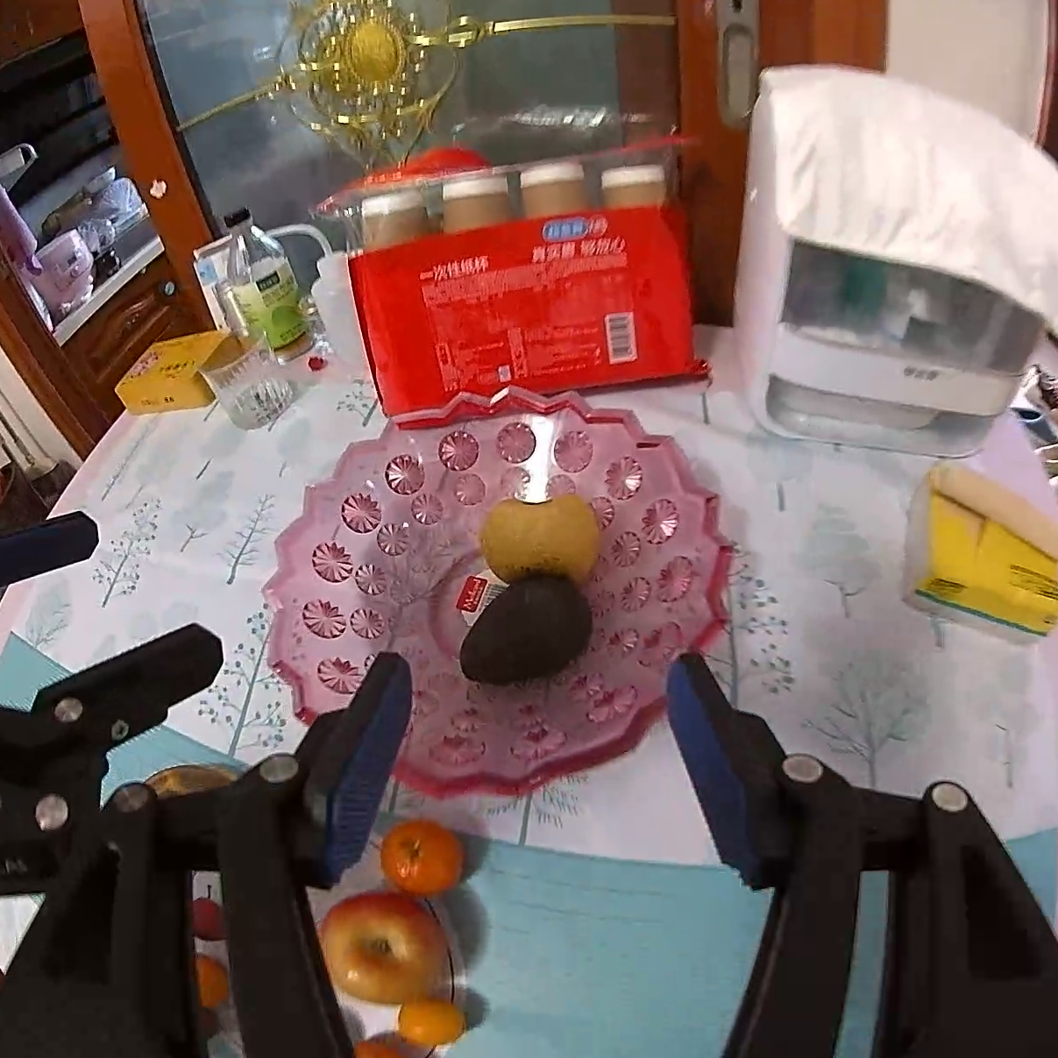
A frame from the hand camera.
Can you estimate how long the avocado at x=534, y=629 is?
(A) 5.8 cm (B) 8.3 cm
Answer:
B
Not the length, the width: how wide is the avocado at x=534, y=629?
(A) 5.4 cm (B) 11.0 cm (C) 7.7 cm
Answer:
A
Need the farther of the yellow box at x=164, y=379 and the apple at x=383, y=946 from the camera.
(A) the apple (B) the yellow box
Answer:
B
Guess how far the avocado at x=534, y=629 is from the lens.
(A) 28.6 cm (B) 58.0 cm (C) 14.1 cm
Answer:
A
